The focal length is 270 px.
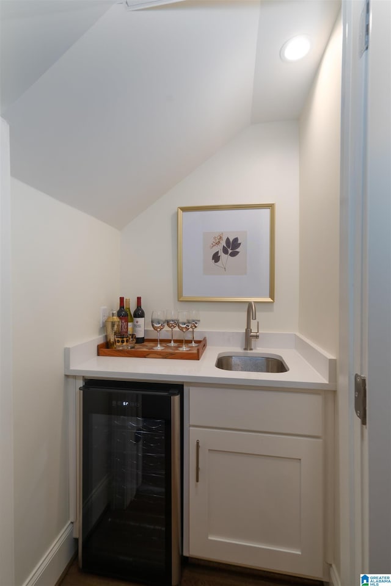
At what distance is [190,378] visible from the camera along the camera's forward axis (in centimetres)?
123

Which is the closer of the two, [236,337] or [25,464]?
[25,464]

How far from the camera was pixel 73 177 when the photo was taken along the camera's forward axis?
1242 millimetres

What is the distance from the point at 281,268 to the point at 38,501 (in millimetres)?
1761

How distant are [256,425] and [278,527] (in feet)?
1.45

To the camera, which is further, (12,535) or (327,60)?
(327,60)

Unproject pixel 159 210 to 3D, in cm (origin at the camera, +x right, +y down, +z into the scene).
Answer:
(-26, -60, 196)

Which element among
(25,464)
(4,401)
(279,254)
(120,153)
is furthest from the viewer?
(279,254)

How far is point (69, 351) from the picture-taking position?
131 centimetres

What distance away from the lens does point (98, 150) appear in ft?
4.03

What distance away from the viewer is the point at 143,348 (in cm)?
167

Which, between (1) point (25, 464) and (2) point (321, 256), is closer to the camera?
(1) point (25, 464)

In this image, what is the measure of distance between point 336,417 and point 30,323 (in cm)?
132

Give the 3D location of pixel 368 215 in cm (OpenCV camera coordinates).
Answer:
(38, -17, 59)

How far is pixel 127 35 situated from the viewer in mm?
917

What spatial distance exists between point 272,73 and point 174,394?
1684 millimetres

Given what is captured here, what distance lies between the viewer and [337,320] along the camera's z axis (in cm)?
112

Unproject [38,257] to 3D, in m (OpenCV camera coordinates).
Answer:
(-0.66, -0.15, 1.14)

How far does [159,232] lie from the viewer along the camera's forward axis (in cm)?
196

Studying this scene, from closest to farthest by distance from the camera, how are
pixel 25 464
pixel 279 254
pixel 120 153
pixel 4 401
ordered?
1. pixel 4 401
2. pixel 25 464
3. pixel 120 153
4. pixel 279 254

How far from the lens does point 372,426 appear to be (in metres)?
0.58

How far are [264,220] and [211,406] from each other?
124 centimetres

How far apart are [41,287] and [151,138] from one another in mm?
917
